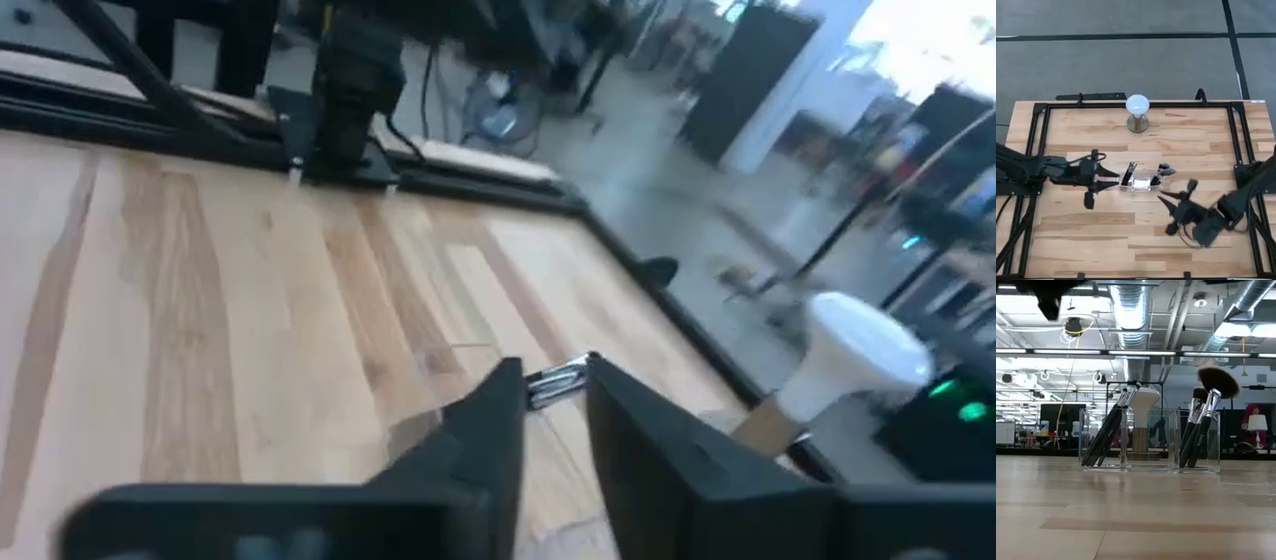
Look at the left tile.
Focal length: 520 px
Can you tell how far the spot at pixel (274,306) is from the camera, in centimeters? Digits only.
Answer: 39.8
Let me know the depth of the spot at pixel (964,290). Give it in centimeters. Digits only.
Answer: 266.9
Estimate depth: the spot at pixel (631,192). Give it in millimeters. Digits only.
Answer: 3923
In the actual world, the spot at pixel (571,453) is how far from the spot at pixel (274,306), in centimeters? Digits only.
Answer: 25.2
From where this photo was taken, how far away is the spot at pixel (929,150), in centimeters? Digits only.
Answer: 278.8
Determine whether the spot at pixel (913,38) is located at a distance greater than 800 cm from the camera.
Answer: no
